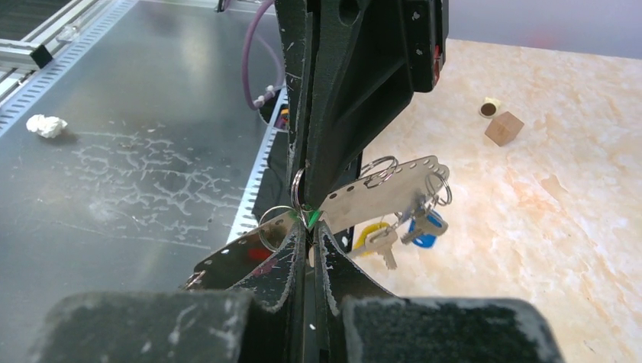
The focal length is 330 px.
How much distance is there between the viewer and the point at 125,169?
0.404m

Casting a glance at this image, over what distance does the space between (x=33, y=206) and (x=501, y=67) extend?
0.699 m

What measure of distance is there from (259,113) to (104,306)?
1.501 feet

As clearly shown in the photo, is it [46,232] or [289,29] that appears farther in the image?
[46,232]

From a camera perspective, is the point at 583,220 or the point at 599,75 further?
the point at 599,75

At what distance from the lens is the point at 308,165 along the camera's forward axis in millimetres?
141

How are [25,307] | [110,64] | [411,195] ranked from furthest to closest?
[110,64] > [25,307] > [411,195]

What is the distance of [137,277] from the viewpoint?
0.326m

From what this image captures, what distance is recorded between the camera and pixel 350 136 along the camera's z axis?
0.157 m

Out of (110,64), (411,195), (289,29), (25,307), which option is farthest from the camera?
(110,64)

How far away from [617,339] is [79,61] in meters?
0.788

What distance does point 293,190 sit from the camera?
0.144 meters

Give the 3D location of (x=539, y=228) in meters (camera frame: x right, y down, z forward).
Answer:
(0.251, 0.054, 0.376)

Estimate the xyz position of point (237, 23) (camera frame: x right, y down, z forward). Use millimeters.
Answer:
(-156, -295, 613)

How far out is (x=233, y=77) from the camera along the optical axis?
517mm

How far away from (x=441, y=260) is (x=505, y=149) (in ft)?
0.666

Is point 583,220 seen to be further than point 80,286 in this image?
Yes

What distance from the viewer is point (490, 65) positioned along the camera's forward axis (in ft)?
1.850

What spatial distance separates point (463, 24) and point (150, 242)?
65.9 cm

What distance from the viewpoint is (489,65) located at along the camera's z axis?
1.843 ft

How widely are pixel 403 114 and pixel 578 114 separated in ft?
0.883

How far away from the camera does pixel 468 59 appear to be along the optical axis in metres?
0.570

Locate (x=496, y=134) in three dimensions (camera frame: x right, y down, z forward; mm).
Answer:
(240, -64, 449)
